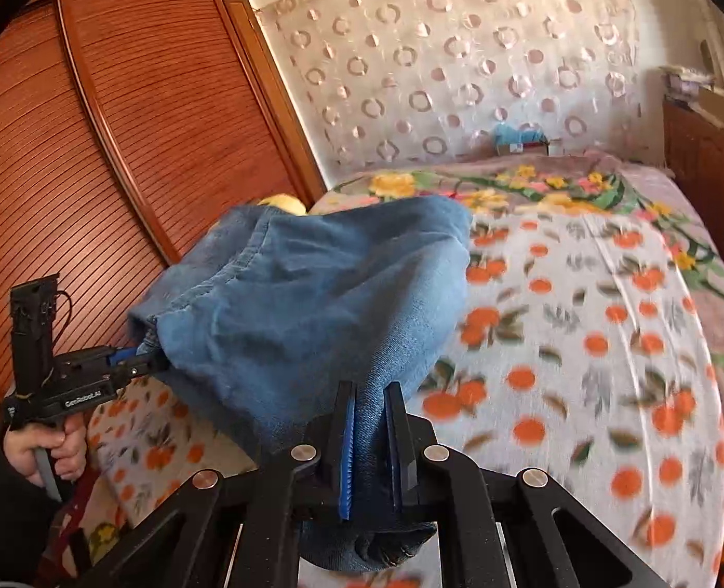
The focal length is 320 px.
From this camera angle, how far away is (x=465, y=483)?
0.064 m

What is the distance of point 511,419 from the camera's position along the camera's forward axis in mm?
182

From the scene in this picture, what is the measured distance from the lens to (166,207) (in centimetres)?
81.6

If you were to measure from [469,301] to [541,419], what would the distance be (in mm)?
130

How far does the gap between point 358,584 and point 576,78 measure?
2133 millimetres

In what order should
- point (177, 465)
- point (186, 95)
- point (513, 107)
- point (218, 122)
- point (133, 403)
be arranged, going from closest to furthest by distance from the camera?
point (177, 465), point (133, 403), point (186, 95), point (218, 122), point (513, 107)

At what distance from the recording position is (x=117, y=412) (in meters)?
0.330

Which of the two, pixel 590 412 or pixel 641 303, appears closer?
pixel 590 412

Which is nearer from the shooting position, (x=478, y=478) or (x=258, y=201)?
(x=478, y=478)

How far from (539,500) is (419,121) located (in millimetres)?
2111

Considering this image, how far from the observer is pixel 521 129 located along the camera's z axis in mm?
1593

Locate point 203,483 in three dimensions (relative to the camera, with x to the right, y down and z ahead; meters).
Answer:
(-0.041, 0.048, 0.065)

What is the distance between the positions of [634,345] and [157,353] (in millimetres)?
395

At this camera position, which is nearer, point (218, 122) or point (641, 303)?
point (641, 303)

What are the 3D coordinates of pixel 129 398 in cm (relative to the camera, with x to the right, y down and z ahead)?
(-32.0, 13.8, 34.5)

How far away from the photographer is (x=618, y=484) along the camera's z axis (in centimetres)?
11.8

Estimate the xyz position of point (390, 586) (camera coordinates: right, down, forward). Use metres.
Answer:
(0.015, 0.167, 0.129)

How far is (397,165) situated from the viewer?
2.076 meters

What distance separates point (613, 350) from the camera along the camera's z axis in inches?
7.30

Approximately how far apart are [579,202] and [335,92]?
168.6 centimetres

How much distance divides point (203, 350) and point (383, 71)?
2023mm

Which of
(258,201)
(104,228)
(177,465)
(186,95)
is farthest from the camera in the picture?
(258,201)

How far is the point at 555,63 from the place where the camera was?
3.999 ft
